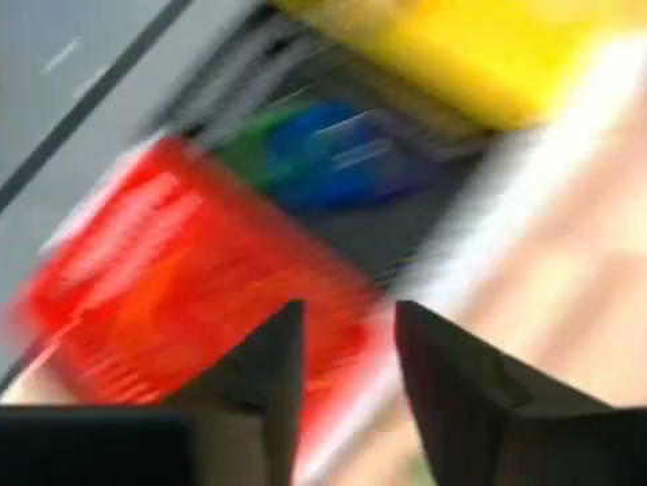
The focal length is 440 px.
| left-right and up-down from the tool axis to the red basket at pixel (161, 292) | 0.098m to the left; 0.054m down |
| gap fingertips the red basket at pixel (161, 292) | 0.170m |
